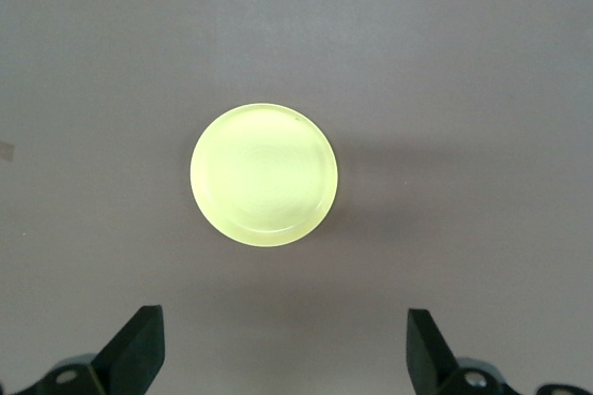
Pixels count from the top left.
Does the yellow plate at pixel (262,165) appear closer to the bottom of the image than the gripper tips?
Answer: no
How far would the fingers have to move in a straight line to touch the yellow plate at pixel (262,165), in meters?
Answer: 0.381 meters
